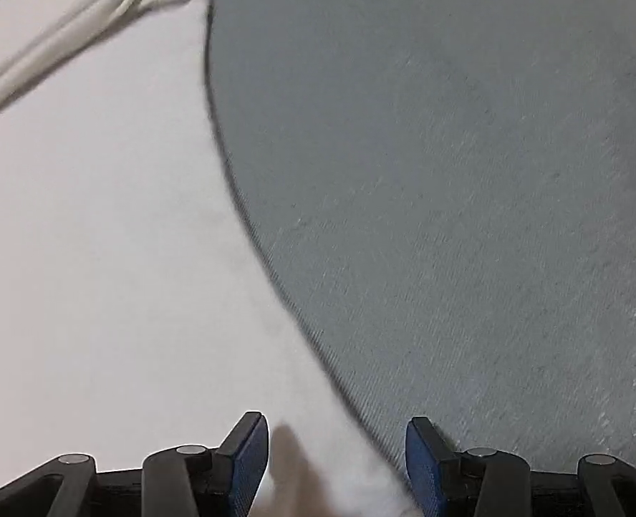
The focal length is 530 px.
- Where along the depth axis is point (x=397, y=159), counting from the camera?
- 219 millimeters
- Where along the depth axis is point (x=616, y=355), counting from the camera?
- 161 millimeters
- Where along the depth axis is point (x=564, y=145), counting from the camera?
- 202 millimeters
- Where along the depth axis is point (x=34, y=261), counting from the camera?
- 249 millimeters
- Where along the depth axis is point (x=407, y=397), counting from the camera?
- 175 millimeters
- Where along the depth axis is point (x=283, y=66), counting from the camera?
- 260 millimeters
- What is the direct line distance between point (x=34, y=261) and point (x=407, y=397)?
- 197 millimeters
